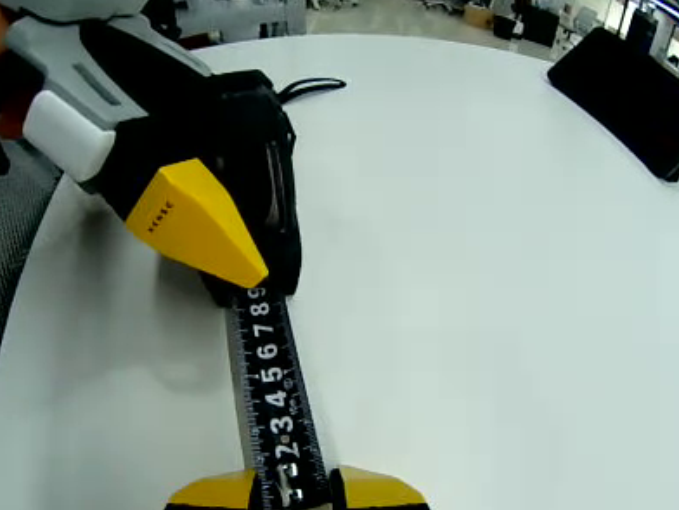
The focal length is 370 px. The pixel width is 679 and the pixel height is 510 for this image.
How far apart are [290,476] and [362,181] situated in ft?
0.57

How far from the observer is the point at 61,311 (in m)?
0.15

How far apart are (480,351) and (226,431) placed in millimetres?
115

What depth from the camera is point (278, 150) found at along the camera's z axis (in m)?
0.13

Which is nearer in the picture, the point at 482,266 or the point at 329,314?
the point at 329,314

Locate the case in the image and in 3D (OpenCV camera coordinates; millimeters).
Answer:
(224,158), at (-39, -35, 122)

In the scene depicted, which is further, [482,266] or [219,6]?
[219,6]

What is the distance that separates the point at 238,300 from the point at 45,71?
0.12 metres

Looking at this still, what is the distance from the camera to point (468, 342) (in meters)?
0.16

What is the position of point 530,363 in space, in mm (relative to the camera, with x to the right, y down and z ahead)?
(93, 48, 153)

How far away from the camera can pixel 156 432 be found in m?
0.12

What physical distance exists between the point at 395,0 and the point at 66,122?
5156 mm

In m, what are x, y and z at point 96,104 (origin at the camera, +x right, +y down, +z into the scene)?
(-0.077, -0.053, 0.095)

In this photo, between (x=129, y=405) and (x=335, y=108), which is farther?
(x=335, y=108)

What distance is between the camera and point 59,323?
0.14 metres

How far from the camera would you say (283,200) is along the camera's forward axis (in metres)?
0.14

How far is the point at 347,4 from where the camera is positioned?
356.5 cm

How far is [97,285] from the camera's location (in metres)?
0.16
